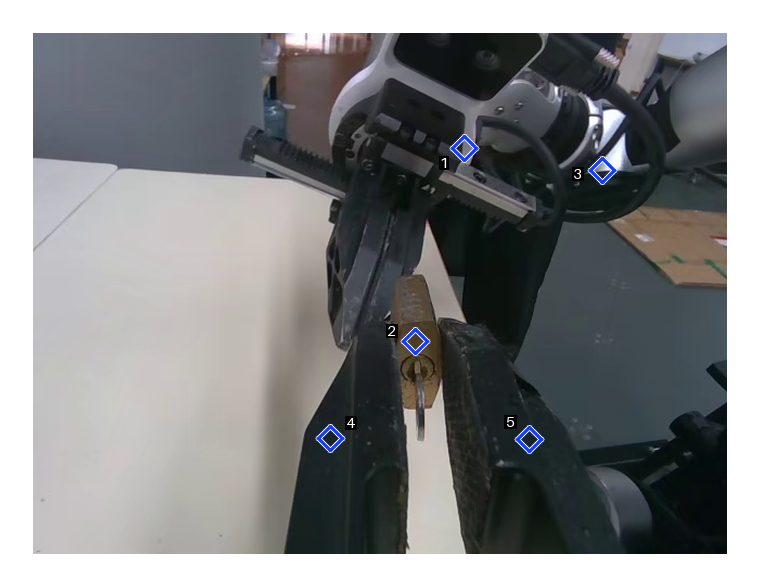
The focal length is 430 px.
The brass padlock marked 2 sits 9.4 centimetres from the camera.
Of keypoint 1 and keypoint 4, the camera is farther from keypoint 1.
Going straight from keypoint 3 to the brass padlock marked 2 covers 25.8 centimetres.
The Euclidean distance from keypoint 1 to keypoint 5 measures 12.7 centimetres.
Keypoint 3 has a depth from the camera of 28.6 centimetres.
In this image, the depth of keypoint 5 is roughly 6.1 centimetres.
